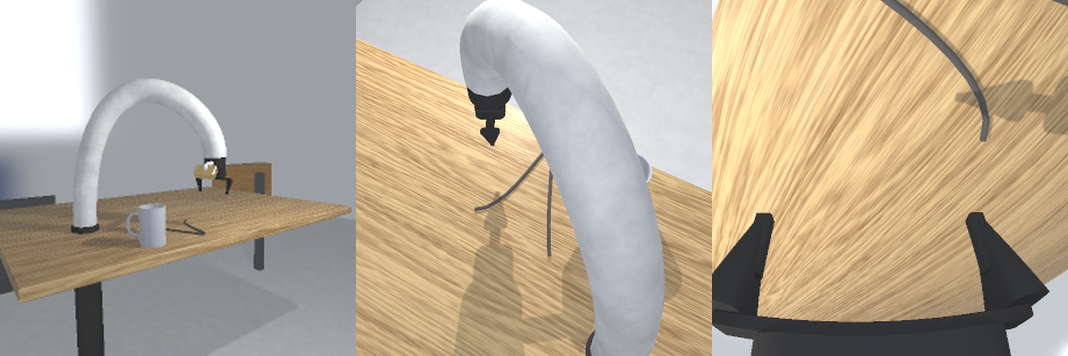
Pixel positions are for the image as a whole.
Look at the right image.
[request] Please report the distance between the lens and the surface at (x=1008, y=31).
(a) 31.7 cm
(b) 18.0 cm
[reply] (b) 18.0 cm
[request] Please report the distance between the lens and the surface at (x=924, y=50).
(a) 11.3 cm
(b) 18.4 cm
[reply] (b) 18.4 cm
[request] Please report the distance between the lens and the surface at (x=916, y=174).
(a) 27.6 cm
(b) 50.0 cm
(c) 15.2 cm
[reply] (a) 27.6 cm
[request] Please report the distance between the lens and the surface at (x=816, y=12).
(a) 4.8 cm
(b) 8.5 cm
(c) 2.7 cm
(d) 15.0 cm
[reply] (d) 15.0 cm
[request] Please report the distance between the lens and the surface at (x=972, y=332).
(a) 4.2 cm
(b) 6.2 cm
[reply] (b) 6.2 cm
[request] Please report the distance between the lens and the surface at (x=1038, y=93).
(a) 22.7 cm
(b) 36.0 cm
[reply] (a) 22.7 cm
